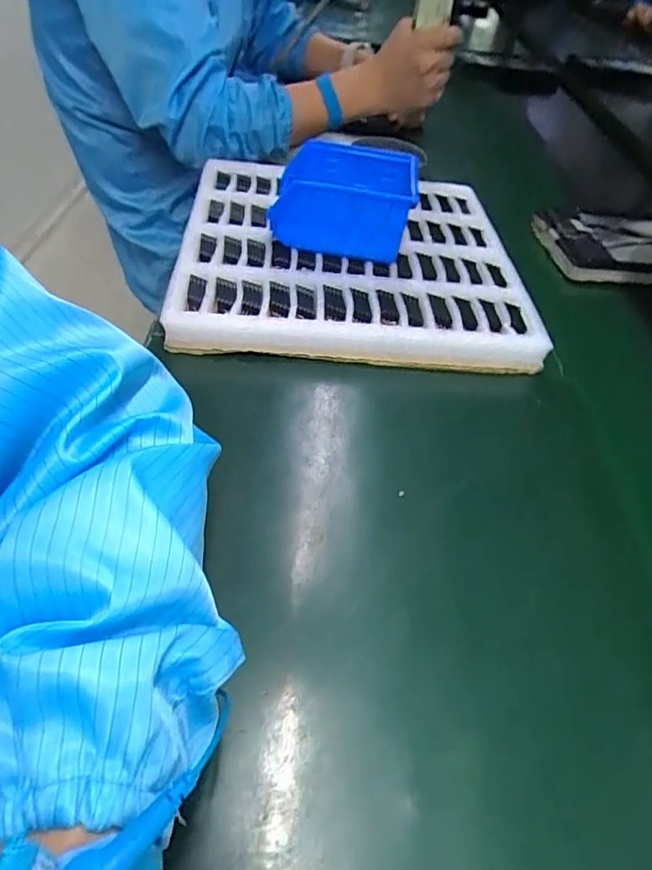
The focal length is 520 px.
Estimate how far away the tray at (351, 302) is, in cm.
54.3
